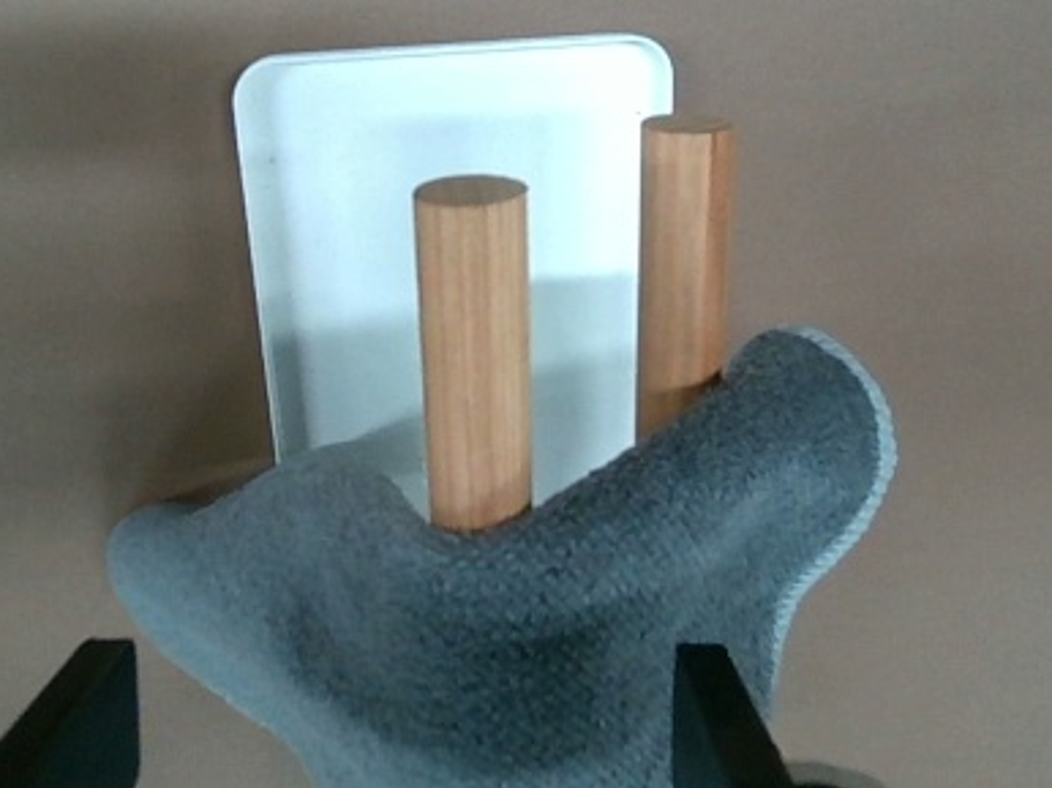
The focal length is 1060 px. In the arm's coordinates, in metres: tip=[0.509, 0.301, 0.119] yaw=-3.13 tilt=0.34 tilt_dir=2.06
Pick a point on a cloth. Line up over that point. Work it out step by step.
Cloth: at (524, 623)
Where the gripper would land: (408, 676)
Error right in the image ≈ 0.015 m
Error up in the image ≈ 0.019 m
Image right, in the arm's axes = (cos(yaw), sin(yaw)) = (cos(-3.13), sin(-3.13)) = (-1.000, -0.012)
Image up, in the arm's axes = (-sin(yaw), cos(yaw)) = (0.012, -1.000)
Move = error right × image right + error up × image up = 0.015 × (-1.000, -0.012) + 0.019 × (0.012, -1.000) = (-0.015, -0.019) m
Target = tip + move = (0.509, 0.301) + (-0.015, -0.019) = (0.494, 0.282) m
Distance to move = √((-0.015)² + (-0.019)²) = 0.024 m
Lined up to begin with (within 0.02 m)? 0.024 ≥ 0.02, so no
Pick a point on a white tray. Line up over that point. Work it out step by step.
White tray: at (412, 143)
Where the gripper would land: (408, 676)
Error right in the image ≈ 0.016 m
Error up in the image ≈ 0.053 m
Image right, in the arm's axes = (cos(yaw), sin(yaw)) = (cos(-3.13), sin(-3.13)) = (-1.000, -0.012)
Image up, in the arm's axes = (-sin(yaw), cos(yaw)) = (0.012, -1.000)
Move = error right × image right + error up × image up = 0.016 × (-1.000, -0.012) + 0.053 × (0.012, -1.000) = (-0.015, -0.053) m
Target = tip + move = (0.509, 0.301) + (-0.015, -0.053) = (0.494, 0.248) m
Distance to move = √((-0.015)² + (-0.053)²) = 0.055 m
Lined up to begin with (within 0.02 m)? 0.055 ≥ 0.02, so no
